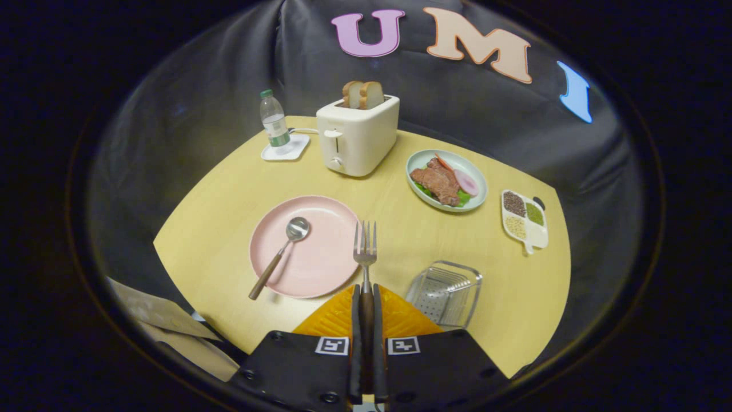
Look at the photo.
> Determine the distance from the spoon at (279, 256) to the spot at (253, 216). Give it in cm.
My estimate is 16.1 cm.
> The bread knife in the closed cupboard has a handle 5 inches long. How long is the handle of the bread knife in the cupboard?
The bread knife's handle is 5 inches long.
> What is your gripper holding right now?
A fork
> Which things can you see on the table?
I can see a pink plate, a spoon, a fork, a toaster with bread, a bottle, a plate of food, a divided dish and a clear perforated container.
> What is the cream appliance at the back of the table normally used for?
Toasting bread
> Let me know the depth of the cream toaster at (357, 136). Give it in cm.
About 33.3 cm.
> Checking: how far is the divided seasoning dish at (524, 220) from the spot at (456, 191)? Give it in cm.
The distance is about 20.9 cm.
